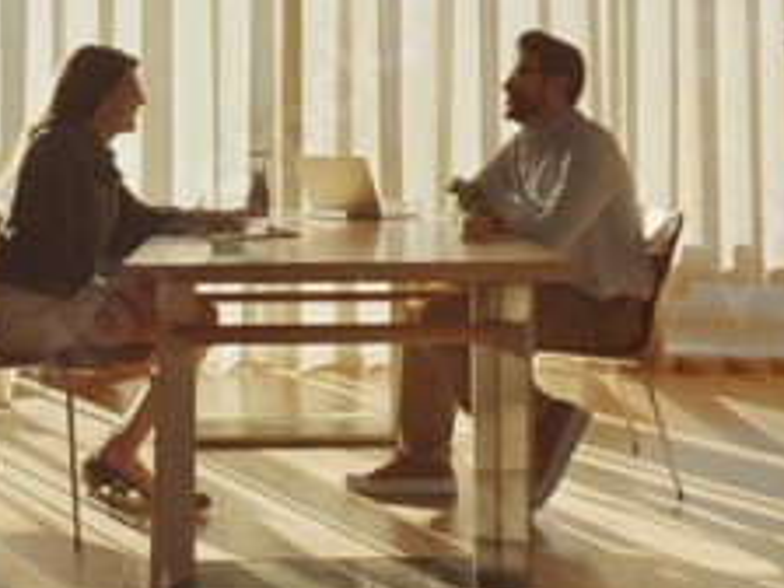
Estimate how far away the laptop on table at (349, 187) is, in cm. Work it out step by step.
Endpoints: (303, 205), (417, 206)
Real span ≈ 31.5 cm
Apparent span = √((417 − 303)² + (206 − 205)²) = 114 px
Focal length ≈ 1580 px
Distance = focal length × real span ÷ apparent span = 1580 × 31.5 ÷ 114 = 436.6 cm
